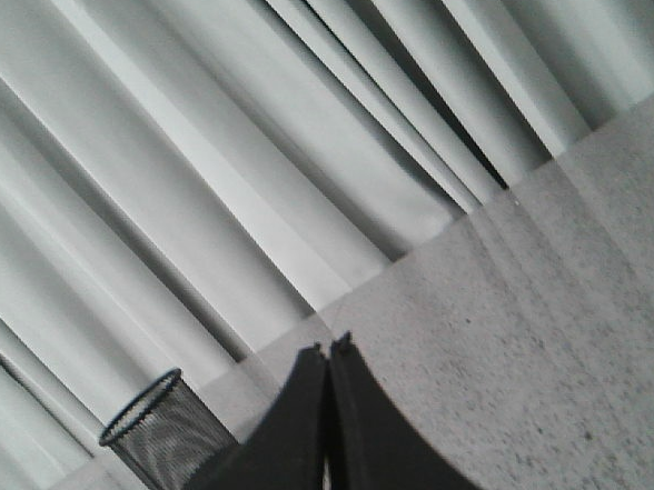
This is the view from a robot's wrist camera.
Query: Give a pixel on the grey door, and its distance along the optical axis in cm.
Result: I can't find the grey door in this picture.
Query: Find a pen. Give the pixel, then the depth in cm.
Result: I can't spot any pen.
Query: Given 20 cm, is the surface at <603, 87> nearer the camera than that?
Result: No.
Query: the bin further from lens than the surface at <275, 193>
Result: No.
